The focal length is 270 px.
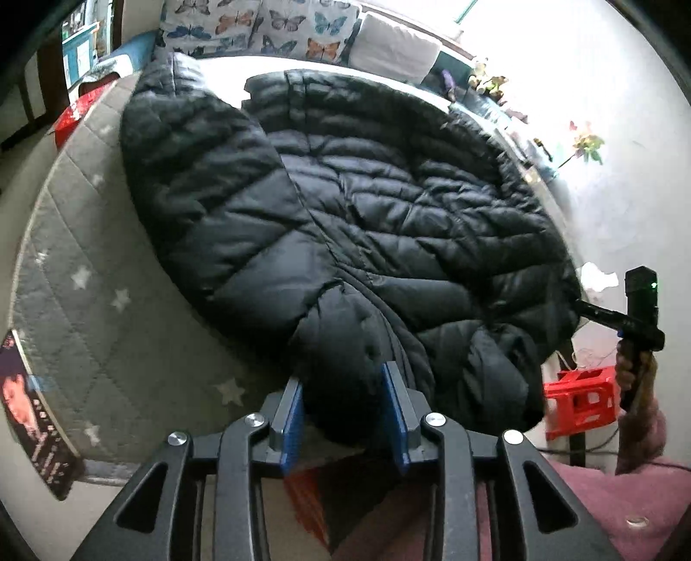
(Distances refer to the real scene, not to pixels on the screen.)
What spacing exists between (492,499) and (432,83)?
7.245 feet

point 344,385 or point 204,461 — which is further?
point 344,385

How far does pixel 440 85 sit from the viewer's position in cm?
139.3

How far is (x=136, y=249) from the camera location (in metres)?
0.220

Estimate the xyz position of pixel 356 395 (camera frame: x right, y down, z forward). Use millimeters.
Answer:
(5, 40, 108)

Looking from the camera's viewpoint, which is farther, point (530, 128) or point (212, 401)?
point (530, 128)

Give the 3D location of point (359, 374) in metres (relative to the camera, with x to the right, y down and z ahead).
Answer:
(0.006, 0.030, 0.108)

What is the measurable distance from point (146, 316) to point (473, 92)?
7.821ft

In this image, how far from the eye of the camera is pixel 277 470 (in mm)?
63

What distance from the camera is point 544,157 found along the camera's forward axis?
3.641 feet

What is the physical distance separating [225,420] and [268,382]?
0.056m

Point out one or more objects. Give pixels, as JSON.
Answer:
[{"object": "bed", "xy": [87, 302]}, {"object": "jacket", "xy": [367, 207]}, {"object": "pillows", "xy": [258, 26]}]

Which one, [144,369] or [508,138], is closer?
[144,369]

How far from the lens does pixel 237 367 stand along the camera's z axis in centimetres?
22.6

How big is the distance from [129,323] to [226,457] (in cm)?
22.9

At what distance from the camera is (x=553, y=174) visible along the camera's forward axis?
1146 millimetres

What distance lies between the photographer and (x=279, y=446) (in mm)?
68

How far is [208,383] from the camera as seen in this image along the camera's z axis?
0.696ft
